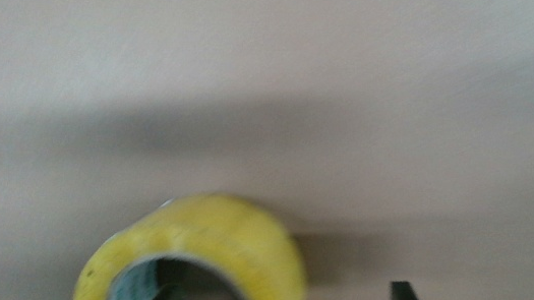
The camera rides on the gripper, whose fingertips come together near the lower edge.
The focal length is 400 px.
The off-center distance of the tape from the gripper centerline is 2.9 cm to the left.
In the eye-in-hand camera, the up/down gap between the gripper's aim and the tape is 2.5 cm up.
